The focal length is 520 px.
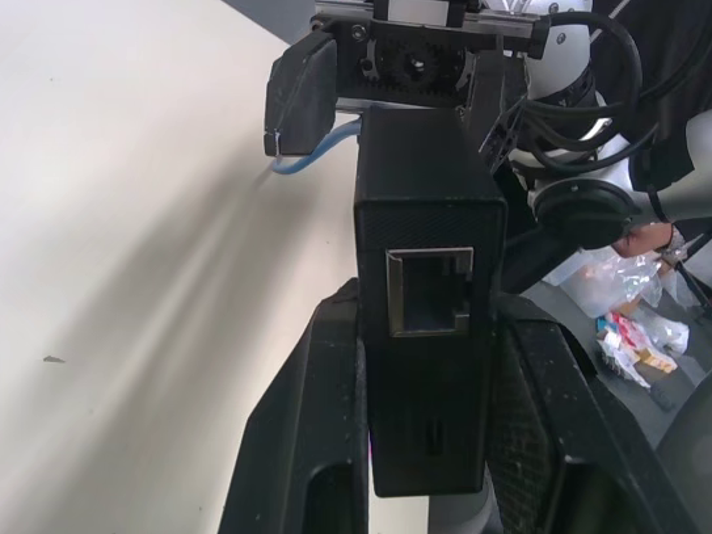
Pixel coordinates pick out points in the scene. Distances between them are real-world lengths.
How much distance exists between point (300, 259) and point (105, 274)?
11.1 cm

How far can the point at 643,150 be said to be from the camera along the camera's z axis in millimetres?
306

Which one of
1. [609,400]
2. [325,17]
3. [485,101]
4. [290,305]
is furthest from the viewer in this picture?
[290,305]

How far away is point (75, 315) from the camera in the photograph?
20.9 centimetres

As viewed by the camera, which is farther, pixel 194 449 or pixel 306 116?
pixel 194 449

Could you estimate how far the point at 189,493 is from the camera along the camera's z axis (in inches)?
7.23

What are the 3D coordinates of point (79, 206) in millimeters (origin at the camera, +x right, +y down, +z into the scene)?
(-131, -29, 249)

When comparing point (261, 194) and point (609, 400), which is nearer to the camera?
point (609, 400)

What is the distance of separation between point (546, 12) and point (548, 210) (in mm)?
120

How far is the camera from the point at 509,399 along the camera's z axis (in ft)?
0.239

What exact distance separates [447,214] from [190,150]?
11.46 inches

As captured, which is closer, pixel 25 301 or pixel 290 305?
pixel 25 301

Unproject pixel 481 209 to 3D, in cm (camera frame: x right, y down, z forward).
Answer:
(1.7, -0.8, 7.0)

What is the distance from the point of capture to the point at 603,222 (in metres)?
0.323

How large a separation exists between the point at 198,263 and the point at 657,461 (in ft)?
0.780

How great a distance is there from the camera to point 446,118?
10.3 centimetres

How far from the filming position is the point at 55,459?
169mm

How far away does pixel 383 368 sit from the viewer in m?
0.078

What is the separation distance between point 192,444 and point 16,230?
0.119 metres

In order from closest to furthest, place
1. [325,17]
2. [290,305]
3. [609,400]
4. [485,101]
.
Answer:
[609,400] < [485,101] < [325,17] < [290,305]

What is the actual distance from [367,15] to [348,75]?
0.022 metres

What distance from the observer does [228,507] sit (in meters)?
0.058

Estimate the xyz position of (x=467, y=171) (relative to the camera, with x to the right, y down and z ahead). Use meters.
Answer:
(0.017, -0.015, 0.078)
